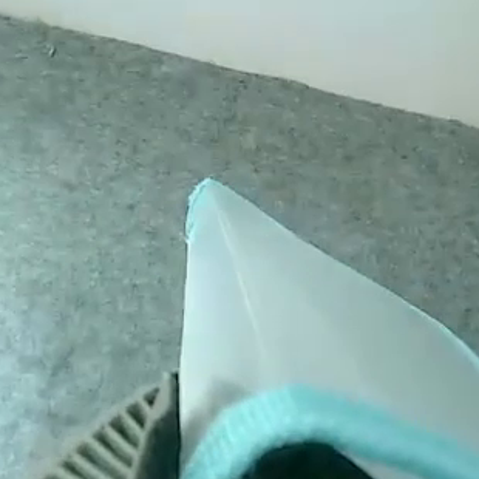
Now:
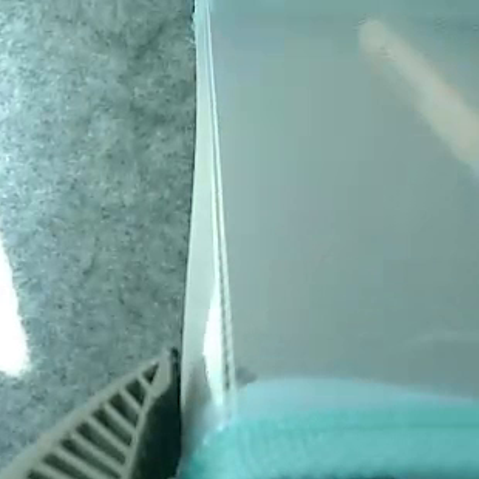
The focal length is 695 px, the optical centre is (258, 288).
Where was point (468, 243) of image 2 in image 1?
out of view
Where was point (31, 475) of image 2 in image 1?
on the gripper
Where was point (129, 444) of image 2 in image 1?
on the gripper
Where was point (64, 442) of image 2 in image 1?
on the gripper
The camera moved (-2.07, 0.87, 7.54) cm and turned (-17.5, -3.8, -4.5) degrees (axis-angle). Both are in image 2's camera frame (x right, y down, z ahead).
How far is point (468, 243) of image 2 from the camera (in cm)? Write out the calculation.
Match in image 1: out of view, so can't triangulate
Depth by eye ≈ 17.4 cm
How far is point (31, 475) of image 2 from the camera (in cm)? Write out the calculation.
Match in image 1: it moves with the camera, so can't triangulate
Depth by eye ≈ 8.5 cm
